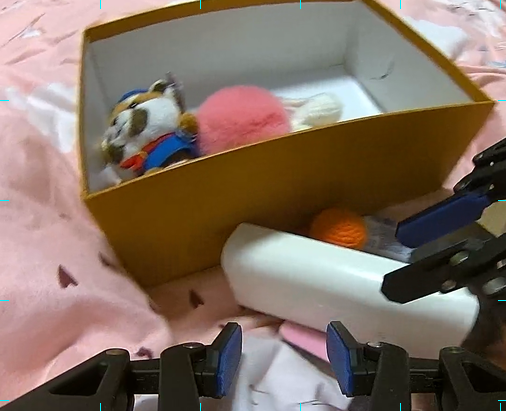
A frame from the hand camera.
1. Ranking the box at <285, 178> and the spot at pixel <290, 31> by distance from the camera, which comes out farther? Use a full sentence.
Of the box at <285, 178> and the spot at pixel <290, 31>, the camera is farther from the spot at pixel <290, 31>.
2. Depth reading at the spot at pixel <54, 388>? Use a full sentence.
The spot at pixel <54, 388> is at a depth of 0.066 metres.
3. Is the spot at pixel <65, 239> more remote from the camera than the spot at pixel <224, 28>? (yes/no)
no
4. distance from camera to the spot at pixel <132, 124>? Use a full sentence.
The spot at pixel <132, 124> sits 0.223 metres from the camera.
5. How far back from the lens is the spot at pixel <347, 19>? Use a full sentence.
The camera sees the spot at pixel <347, 19> at a depth of 0.363 metres.
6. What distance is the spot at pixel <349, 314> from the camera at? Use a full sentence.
From where the picture was taken, the spot at pixel <349, 314> is about 0.188 metres away.
